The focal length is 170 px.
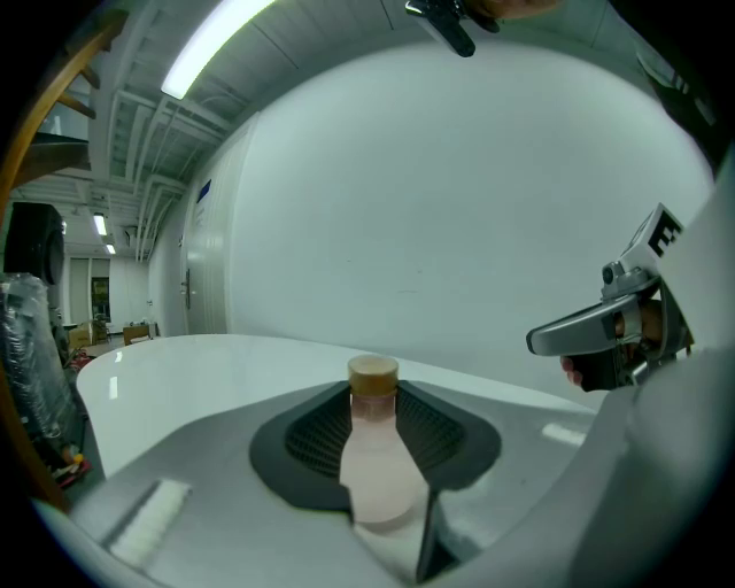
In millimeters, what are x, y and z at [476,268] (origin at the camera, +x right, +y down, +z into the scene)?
(243, -63, 363)

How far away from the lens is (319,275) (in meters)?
0.510

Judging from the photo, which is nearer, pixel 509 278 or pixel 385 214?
pixel 509 278

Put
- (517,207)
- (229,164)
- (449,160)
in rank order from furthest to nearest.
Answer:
(229,164) → (449,160) → (517,207)

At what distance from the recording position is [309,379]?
11.92 inches

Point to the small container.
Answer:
(374, 458)

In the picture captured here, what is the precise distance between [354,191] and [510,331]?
1.813 feet

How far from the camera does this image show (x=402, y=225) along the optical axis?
1.374 feet

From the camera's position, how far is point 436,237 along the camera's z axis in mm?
391

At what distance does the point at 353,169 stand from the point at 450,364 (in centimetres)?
61.2

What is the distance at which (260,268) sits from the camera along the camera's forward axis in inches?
24.03

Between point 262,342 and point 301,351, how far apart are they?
0.172 metres

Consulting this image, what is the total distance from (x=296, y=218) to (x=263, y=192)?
277mm

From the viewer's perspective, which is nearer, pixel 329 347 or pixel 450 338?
pixel 450 338

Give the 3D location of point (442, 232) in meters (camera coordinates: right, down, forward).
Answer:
(0.172, -0.152, 0.386)

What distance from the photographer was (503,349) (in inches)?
13.51

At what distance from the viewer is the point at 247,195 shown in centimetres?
65.0

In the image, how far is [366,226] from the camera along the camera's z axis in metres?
0.452
